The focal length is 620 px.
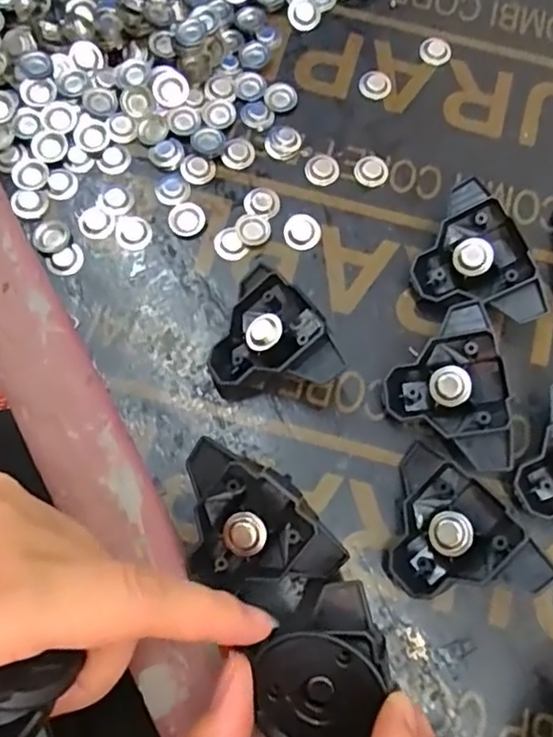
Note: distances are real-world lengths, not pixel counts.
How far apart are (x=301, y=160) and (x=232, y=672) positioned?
7.74 inches

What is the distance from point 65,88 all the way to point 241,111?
0.246 ft

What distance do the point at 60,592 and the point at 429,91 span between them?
24.9 centimetres

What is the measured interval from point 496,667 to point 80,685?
136mm

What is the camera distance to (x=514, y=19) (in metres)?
0.287

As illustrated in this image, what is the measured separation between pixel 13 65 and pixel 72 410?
152mm

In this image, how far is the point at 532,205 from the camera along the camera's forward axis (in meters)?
0.263

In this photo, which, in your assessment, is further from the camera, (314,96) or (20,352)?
(314,96)

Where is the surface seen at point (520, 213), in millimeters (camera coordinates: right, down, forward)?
(104, -66, 262)

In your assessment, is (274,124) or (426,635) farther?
(274,124)

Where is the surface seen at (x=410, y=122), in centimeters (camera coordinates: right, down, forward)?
(5.9, -10.8, 27.1)

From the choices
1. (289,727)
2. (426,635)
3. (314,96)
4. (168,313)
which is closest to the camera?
(289,727)

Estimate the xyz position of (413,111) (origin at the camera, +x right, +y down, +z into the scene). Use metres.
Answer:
(0.061, -0.114, 0.273)

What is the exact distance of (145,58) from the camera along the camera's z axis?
26.8 centimetres

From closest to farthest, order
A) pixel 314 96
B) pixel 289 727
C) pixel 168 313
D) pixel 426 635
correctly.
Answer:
pixel 289 727, pixel 426 635, pixel 168 313, pixel 314 96

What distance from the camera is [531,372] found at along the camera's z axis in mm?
243

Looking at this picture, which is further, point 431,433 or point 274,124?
point 274,124

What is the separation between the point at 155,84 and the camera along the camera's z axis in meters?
0.262

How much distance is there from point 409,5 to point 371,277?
0.143 metres

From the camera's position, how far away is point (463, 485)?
8.75 inches

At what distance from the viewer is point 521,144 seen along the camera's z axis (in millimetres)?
271

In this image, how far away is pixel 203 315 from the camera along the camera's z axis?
245 mm

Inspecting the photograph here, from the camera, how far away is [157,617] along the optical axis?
0.547ft
